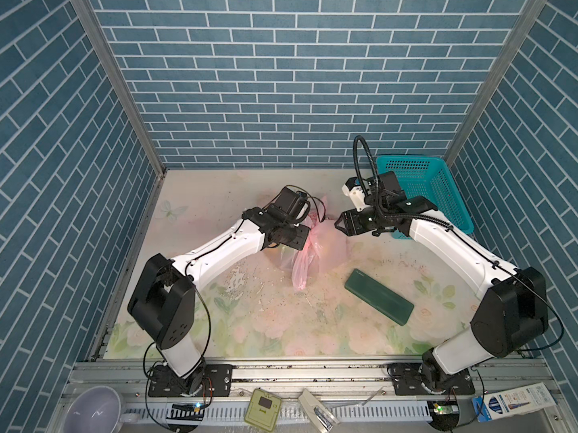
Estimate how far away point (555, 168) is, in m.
0.747
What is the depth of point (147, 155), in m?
1.189
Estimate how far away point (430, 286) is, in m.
0.919
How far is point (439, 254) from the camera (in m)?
0.553
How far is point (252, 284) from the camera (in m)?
0.926
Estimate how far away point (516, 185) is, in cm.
86.8
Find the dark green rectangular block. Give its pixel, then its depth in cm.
(389, 303), 87.3 cm
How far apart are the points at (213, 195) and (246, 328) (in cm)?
53.0
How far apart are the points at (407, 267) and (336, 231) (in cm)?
25.8
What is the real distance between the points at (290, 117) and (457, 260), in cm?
75.3
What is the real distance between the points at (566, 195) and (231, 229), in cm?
79.9
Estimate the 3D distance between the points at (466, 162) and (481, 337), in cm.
83.2
